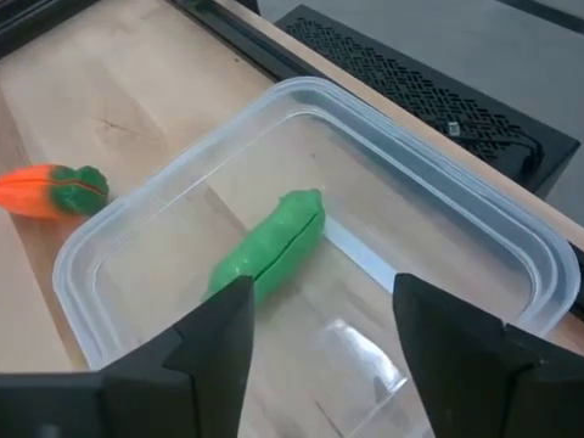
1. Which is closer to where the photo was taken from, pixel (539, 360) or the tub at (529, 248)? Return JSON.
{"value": "pixel (539, 360)"}
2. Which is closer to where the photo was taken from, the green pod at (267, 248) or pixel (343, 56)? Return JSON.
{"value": "green pod at (267, 248)"}
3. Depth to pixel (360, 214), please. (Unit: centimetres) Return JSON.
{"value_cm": 24.4}
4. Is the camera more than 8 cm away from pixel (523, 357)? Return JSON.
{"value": false}
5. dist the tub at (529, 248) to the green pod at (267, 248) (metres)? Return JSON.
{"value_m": 0.121}
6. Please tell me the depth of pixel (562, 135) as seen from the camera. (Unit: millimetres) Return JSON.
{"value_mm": 555}
